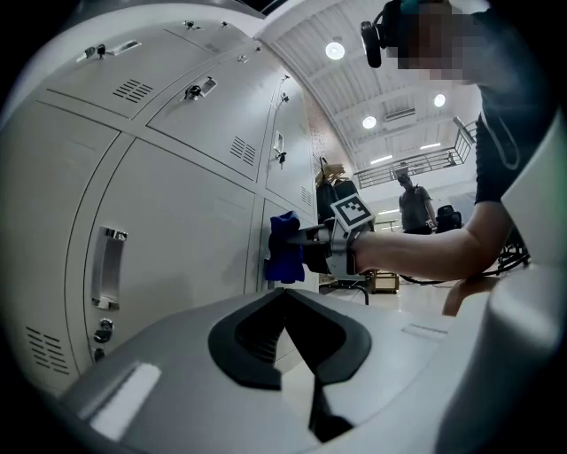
- 3D distance between the spot at (375,238) and the spot at (384,242): 1.9 cm
- farther from lens, the spot at (262,233) or the spot at (384,242): the spot at (262,233)
- the spot at (347,117) distance from lens: 304.1 cm
- far object the spot at (194,256) vs the spot at (314,108): the spot at (314,108)
- the spot at (259,147) camera distance: 35.2 cm
- the spot at (375,238) depth estimate: 21.4 cm
- range the spot at (259,147) to the spot at (262,233): 24.9 cm
